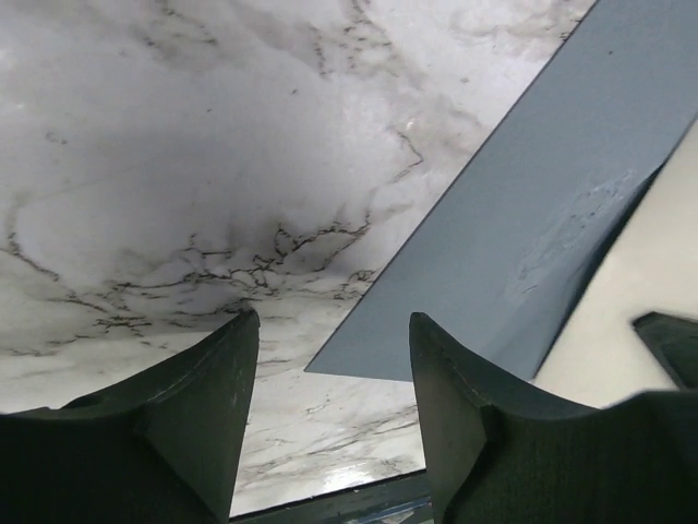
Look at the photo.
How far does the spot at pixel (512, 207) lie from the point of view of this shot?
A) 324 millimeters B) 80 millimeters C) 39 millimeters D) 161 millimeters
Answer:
D
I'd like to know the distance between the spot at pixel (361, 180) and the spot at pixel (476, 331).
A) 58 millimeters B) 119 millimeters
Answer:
B
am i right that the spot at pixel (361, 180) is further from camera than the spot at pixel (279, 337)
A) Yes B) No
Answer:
B
